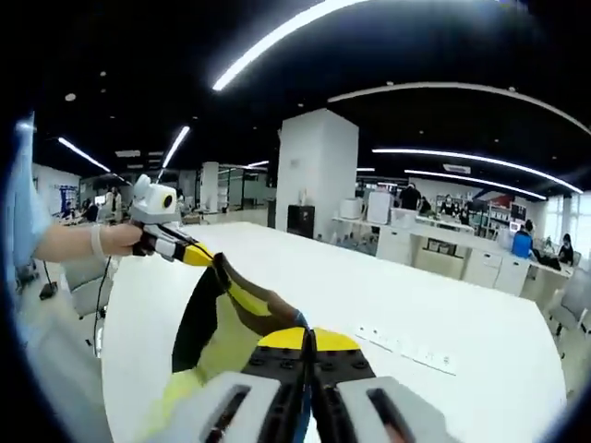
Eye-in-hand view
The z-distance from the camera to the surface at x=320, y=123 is 105.3 in.
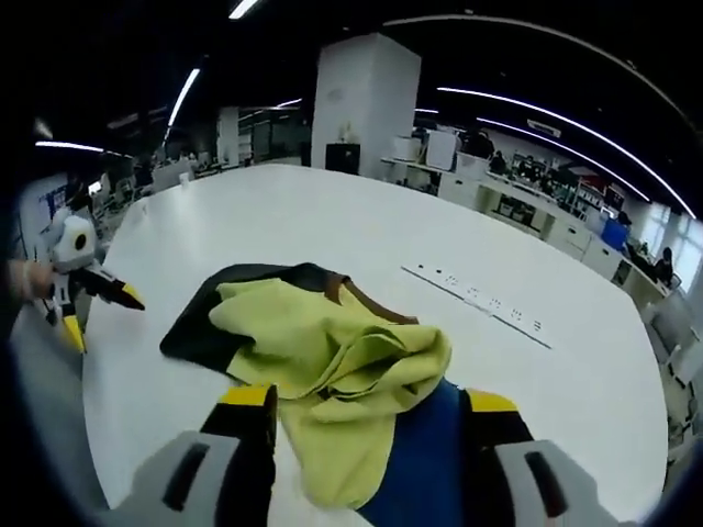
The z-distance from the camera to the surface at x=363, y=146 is 90.9 in.
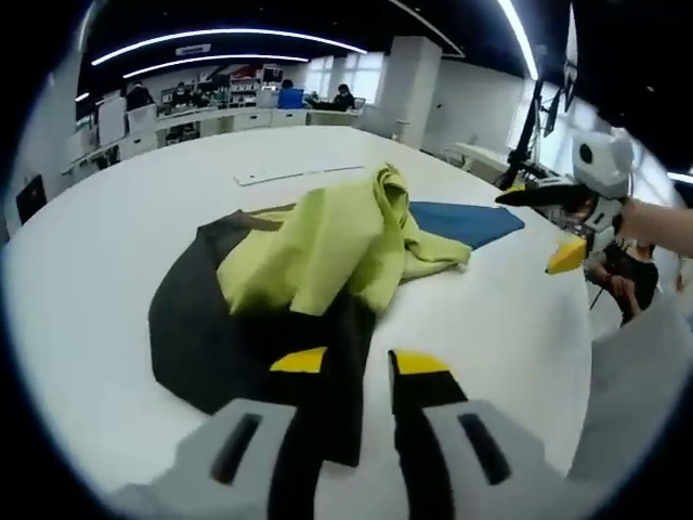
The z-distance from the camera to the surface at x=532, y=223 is 18.5 in.
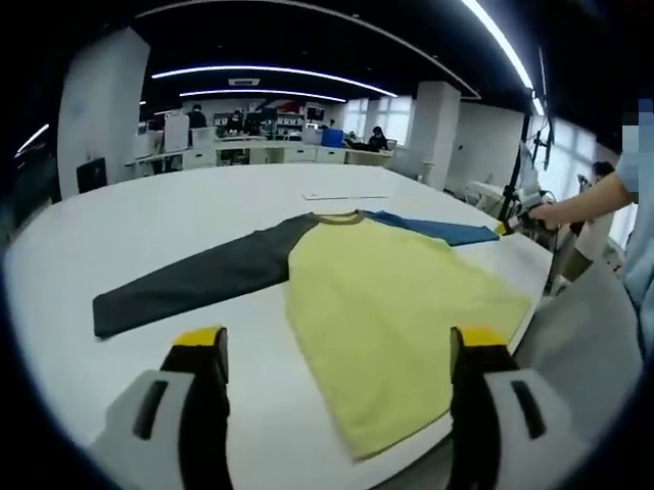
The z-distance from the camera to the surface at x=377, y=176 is 41.6 in.
